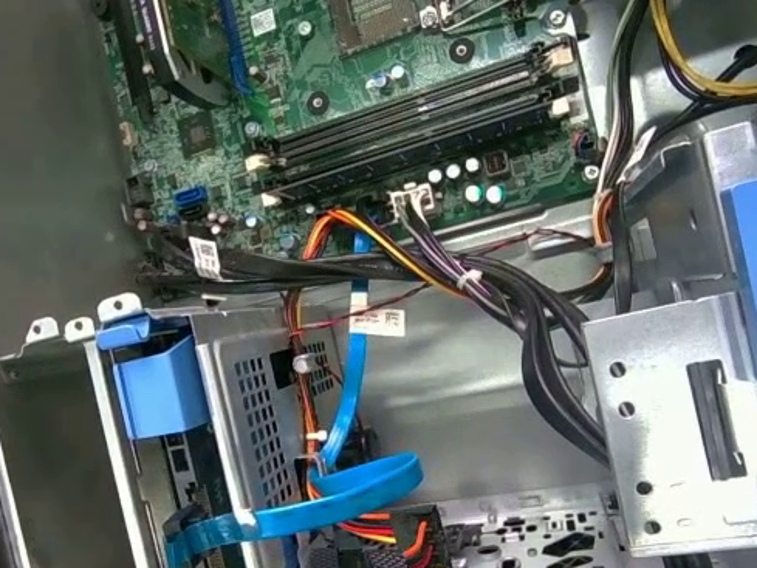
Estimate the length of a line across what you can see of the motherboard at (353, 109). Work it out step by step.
Real span ≈ 25.6 cm
Endpoints: (118, 109), (587, 109)
Apparent span = 587 - 118 = 469 px
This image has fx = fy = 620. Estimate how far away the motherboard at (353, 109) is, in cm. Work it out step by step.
Depth = focal length × real span / apparent span = 620 × 25.6 / 469 = 33.8 cm
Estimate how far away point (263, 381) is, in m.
0.246
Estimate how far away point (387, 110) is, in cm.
30.2
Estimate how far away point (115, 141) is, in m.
0.357
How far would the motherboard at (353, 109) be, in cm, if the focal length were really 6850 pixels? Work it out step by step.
Depth = focal length × real span / apparent span = 6850 × 25.6 / 469 = 373.9 cm
